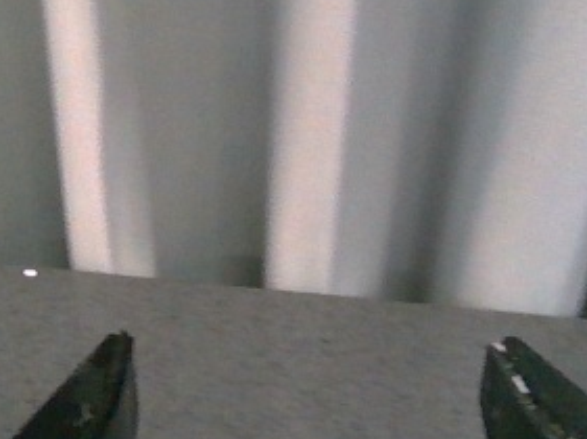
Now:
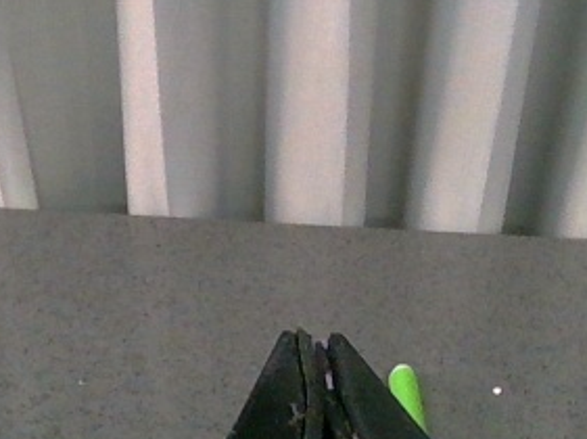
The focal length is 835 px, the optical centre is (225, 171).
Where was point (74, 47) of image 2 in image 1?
[215, 73]
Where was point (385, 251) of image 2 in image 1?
out of view
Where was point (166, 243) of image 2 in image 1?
[332, 336]
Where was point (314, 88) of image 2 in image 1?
[550, 144]
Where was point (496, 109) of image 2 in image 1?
out of view
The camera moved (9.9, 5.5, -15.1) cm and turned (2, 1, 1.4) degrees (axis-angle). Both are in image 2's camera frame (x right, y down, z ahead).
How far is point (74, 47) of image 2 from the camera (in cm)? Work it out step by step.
Match in image 1: (215, 73)
Lens distortion: small
With the camera's turn undone = (215, 73) rotated by (-2, -1, -1.4) degrees = (198, 103)
Disparity in x = 198 - 74 = 124 px
Pixels from centre = 198 - 225 = -27 px
Depth = (focal length × move right - pixels from centre × move ahead) / disparity = (835 × 9.9 - (-27) × (-15.1)) / 124 = (8266.5 - 407.7) / 124 = 7858.8 / 124 = 63.4 cm
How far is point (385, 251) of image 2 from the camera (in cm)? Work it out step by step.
Match in image 1: out of view, so can't triangulate
Depth by eye ≈ 60.6 cm
